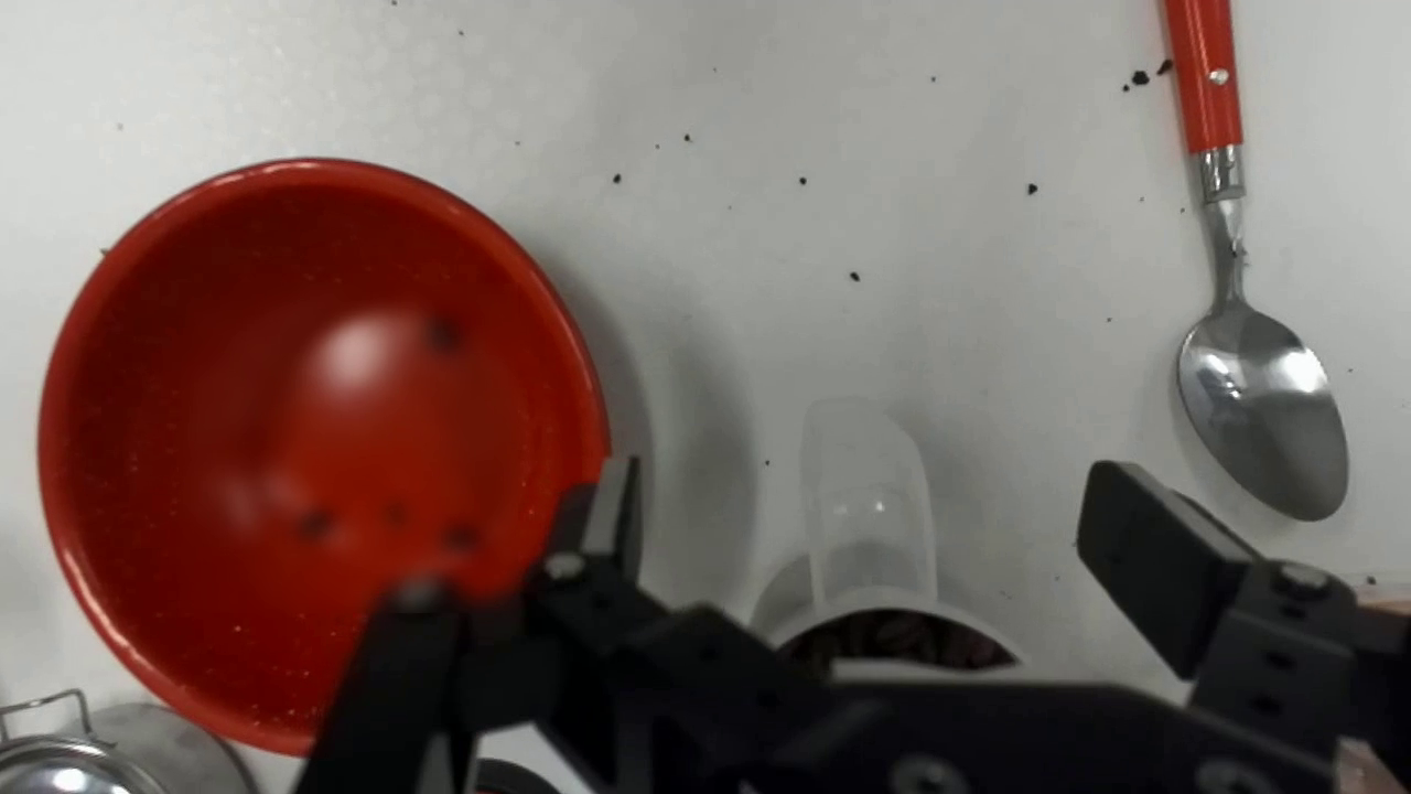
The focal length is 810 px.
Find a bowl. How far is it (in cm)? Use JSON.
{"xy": [325, 417], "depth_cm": 28.0}
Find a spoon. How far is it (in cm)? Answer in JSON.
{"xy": [1251, 378], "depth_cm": 23.6}
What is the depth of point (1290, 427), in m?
0.231
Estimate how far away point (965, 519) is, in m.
0.261
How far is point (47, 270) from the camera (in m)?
0.286
